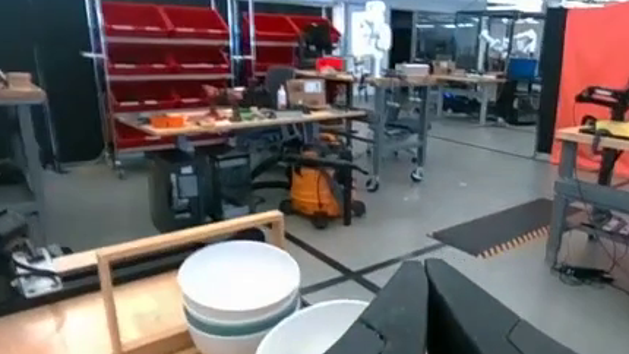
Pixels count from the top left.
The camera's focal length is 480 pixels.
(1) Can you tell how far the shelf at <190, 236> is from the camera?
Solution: 2 ft
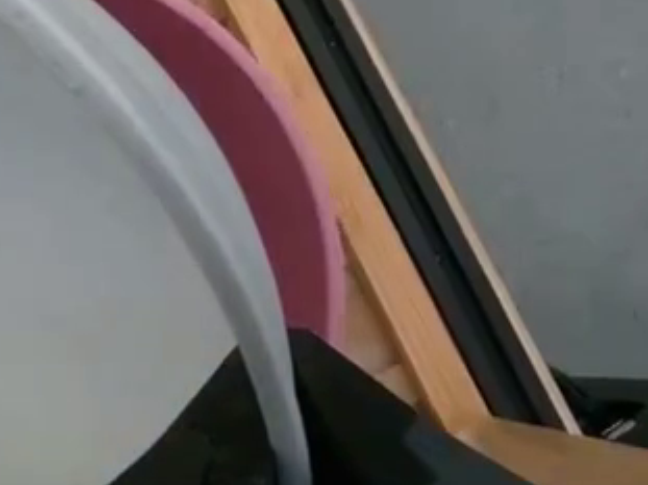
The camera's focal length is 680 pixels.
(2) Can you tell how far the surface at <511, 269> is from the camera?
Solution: 4 ft
